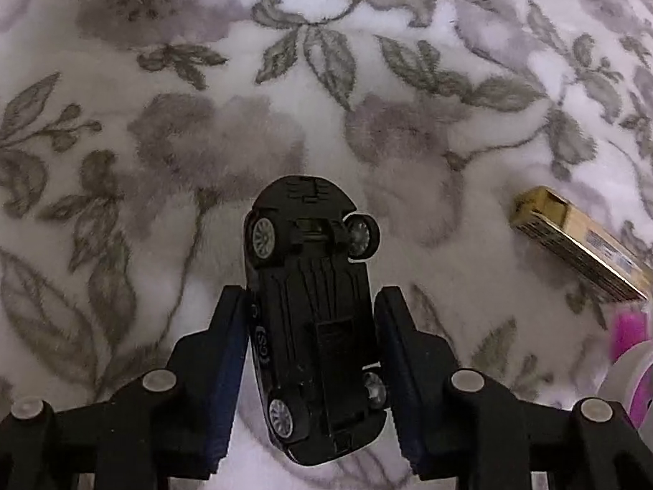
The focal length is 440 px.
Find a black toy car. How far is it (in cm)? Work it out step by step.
Pixel: (307, 239)
Opposite edges: (250, 323), (371, 315)
Apparent size = sqrt((371 - 250)^2 + (323 - 315)^2) = 121 px
True size: about 3.0 cm
Depth = focal length * true size / apparent size = 440 * 3.0 / 121 = 10.9 cm
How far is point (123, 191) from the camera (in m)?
0.153
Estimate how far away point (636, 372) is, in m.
0.111
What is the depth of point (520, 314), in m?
0.164
